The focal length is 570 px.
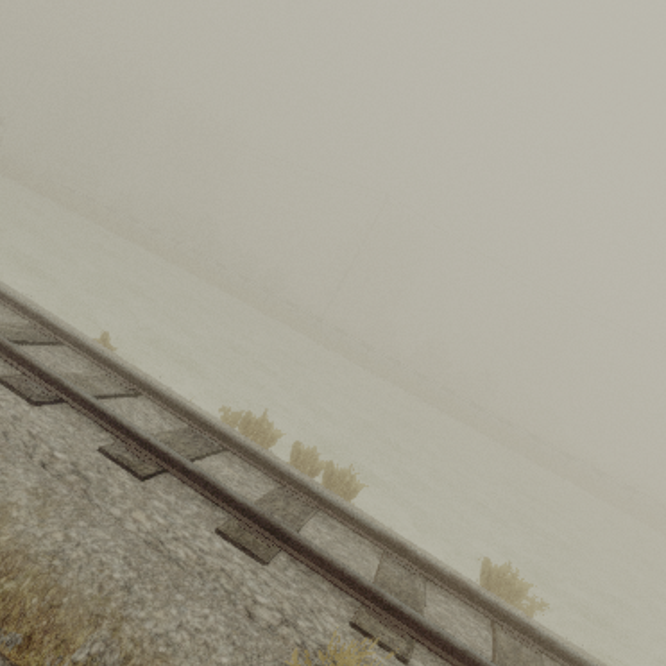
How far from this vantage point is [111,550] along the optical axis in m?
4.14

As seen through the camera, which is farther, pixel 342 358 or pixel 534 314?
pixel 534 314

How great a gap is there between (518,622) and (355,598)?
7.49ft

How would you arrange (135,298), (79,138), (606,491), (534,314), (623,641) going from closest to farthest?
(623,641) < (135,298) < (606,491) < (79,138) < (534,314)

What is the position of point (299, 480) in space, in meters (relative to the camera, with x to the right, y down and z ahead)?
(-0.42, 1.82, 6.81)

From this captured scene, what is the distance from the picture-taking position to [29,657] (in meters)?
3.37

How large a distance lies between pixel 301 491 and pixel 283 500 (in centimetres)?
49

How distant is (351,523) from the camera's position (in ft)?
21.9

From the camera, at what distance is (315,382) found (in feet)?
78.6

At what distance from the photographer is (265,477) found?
274 inches

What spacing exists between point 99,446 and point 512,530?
584 inches

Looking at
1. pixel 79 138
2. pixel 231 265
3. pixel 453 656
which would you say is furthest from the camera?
pixel 79 138

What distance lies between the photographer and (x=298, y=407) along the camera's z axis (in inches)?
715

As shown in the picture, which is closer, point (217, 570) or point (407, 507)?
point (217, 570)

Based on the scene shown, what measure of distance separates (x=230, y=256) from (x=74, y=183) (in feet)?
56.5

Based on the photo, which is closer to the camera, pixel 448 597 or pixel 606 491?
pixel 448 597

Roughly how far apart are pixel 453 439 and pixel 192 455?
23.4 m

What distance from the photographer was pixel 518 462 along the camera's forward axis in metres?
32.3

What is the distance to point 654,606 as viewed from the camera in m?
16.9
